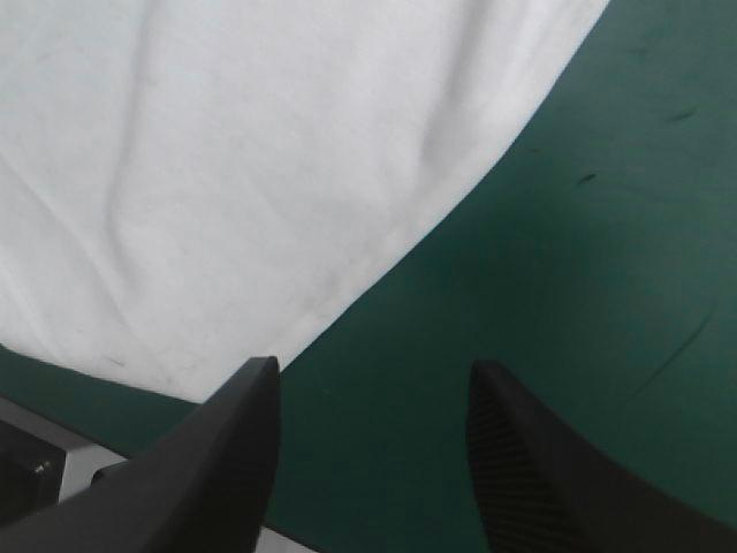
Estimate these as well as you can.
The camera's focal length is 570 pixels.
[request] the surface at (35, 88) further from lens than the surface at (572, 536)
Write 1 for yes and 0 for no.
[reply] 1
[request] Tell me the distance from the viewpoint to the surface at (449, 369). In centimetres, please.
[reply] It's roughly 20.8 cm from the lens.
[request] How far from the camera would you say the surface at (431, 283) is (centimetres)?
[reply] About 20.3 cm from the camera.
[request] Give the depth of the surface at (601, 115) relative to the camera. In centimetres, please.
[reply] The camera is 18.0 cm from the surface at (601, 115).
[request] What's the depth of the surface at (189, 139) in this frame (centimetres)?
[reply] 21.1 cm or so.
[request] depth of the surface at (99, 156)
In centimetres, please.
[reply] Its depth is about 22.2 cm.
